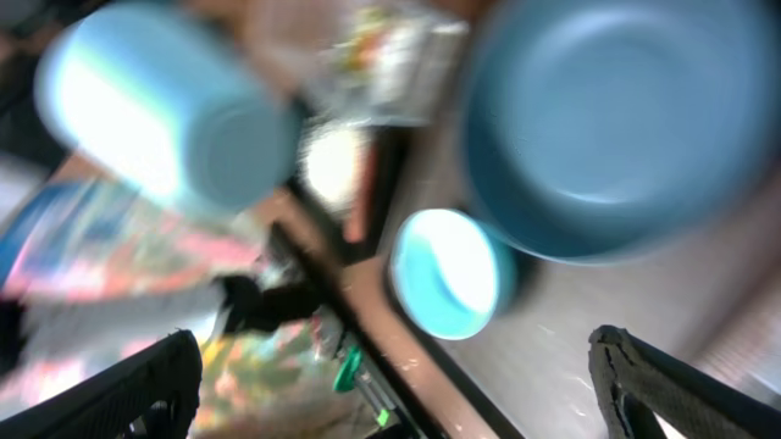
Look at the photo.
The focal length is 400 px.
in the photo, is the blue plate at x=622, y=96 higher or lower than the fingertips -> higher
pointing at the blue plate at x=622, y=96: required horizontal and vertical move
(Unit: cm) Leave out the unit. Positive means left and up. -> [-16.6, +3.3]
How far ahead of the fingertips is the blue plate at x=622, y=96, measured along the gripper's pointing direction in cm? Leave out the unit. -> 21.9
